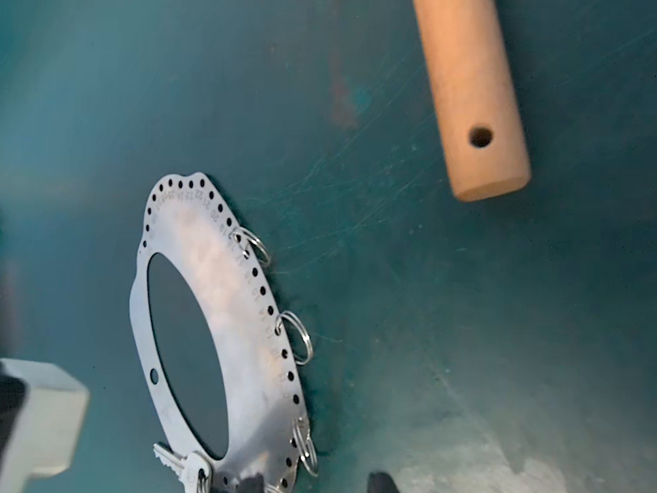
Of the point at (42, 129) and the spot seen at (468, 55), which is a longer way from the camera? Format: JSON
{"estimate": "point at (42, 129)"}
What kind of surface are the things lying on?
They are lying on a scuffed, dark teal surface.
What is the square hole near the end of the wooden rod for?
The hole near the end of the wooden rod is round, not square, and the photo doesn't show what it's for.
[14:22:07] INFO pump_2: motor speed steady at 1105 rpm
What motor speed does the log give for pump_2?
1105 rpm
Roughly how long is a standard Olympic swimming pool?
50 metres
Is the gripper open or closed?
It looks open, as its two dark tips at the bottom edge are apart.
